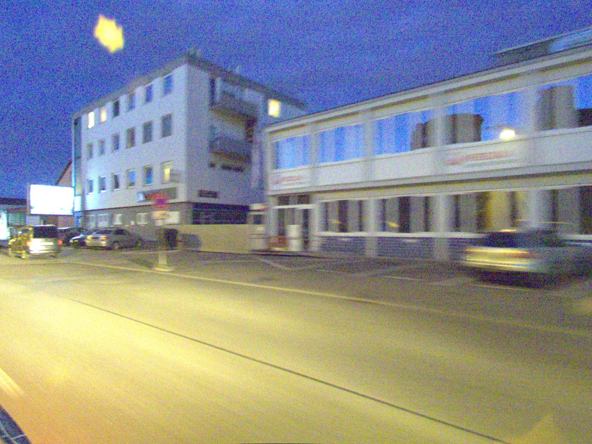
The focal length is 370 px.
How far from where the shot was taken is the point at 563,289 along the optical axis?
354 inches

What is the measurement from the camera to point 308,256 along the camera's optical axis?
1694cm

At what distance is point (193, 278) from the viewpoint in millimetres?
11671

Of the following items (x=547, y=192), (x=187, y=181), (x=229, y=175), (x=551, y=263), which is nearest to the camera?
(x=551, y=263)

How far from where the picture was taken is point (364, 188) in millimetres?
16727

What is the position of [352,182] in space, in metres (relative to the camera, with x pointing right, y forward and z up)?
(2.52, 16.68, 1.70)

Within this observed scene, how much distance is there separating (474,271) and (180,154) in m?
20.6

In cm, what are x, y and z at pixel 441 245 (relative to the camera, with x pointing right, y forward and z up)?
(564, 1460, -91)

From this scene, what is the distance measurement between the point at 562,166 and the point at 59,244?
23350mm

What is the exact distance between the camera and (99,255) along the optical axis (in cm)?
2000

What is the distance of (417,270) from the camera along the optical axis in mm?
12242

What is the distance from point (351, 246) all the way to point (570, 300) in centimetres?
981

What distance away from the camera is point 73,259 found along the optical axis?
19291 millimetres

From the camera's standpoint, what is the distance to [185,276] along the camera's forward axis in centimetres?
1240

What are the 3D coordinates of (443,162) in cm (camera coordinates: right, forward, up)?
(560, 1432, 220)

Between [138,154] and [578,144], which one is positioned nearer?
[578,144]

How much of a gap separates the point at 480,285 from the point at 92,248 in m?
23.8

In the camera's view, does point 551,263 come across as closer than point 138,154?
Yes

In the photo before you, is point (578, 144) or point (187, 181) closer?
point (578, 144)

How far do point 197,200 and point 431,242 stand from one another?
16.4m

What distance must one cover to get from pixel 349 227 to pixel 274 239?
4237mm

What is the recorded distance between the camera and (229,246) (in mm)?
22074

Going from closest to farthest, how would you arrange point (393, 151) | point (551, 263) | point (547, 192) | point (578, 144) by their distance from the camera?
point (551, 263)
point (578, 144)
point (547, 192)
point (393, 151)
